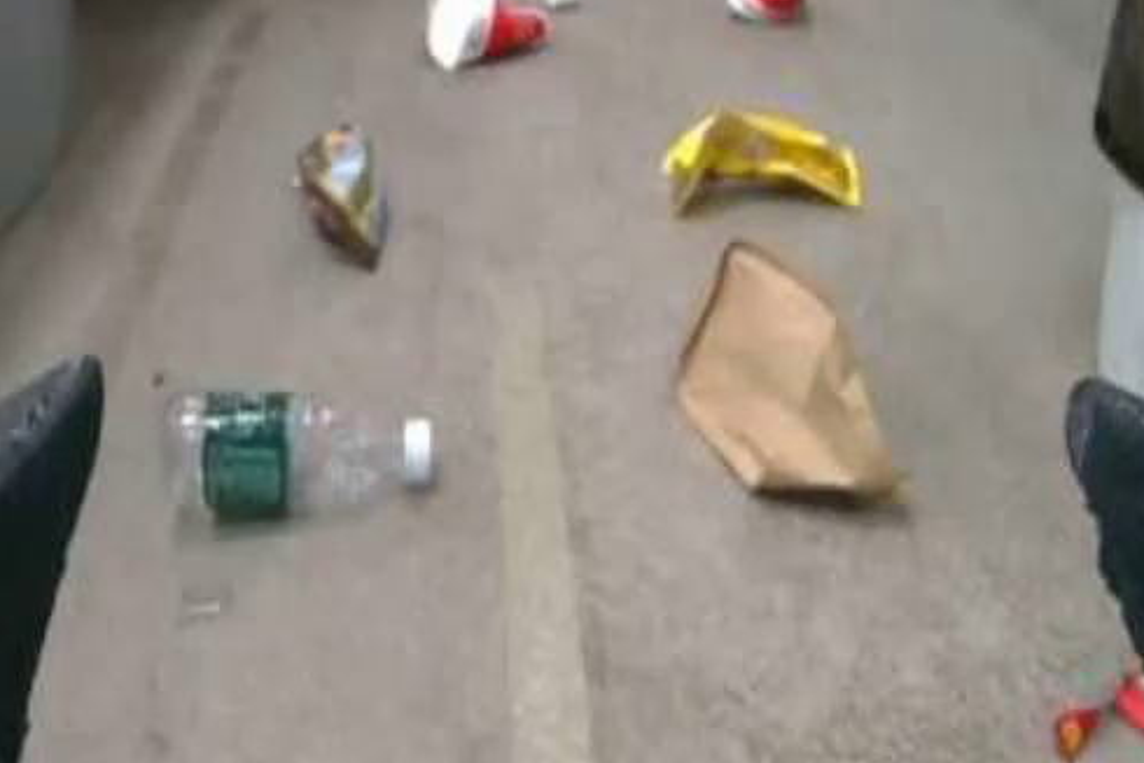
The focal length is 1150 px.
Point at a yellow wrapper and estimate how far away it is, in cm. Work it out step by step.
Position in the image: (766, 148)
Edge pixels: (663, 160), (852, 155)
Span in pixels = sqrt((852 - 663)^2 + (160 - 155)^2) = 189 px
True span ≈ 16.7 cm
Distance from the camera = focal length * true span / span in pixels = 1150 * 16.7 / 189 = 101.6 cm
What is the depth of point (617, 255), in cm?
93.3
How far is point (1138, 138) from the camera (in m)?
0.66
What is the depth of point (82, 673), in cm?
60.9
